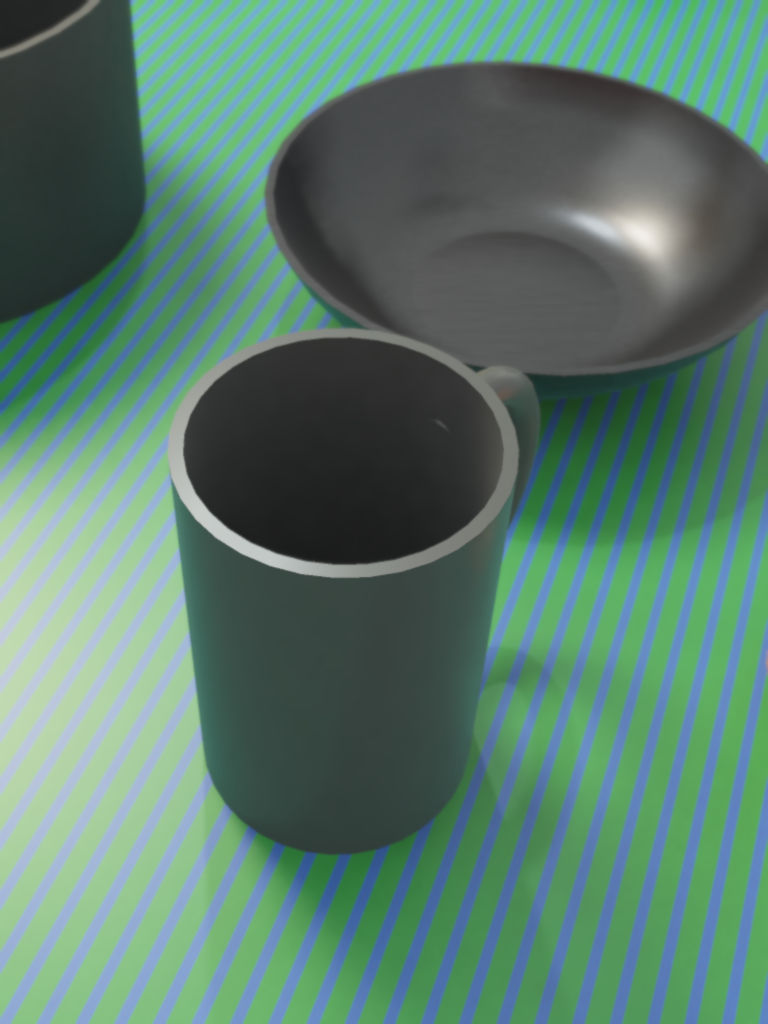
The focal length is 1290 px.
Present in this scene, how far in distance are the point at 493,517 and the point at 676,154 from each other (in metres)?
0.28

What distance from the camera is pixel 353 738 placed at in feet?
0.91

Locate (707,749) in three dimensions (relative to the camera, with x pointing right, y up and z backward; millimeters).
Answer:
(86, -63, -342)

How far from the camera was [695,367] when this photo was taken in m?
0.44

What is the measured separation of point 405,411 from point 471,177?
22.7cm

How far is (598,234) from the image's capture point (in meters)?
0.48

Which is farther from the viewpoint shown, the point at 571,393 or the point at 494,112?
the point at 494,112

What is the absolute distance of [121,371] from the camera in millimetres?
431

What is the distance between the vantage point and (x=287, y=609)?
246 mm

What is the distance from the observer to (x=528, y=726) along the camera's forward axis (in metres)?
0.34

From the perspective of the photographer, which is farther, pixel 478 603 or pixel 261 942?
pixel 261 942

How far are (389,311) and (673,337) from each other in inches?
3.85

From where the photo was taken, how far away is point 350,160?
0.47m

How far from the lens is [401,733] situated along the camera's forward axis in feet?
0.92

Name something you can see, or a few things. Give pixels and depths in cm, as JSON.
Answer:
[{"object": "bowl", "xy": [527, 221], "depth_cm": 48.9}]

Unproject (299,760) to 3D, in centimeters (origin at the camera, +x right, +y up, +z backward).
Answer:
(-1.9, -5.5, -28.6)

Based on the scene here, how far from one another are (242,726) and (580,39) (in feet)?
1.39

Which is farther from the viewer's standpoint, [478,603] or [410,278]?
[410,278]
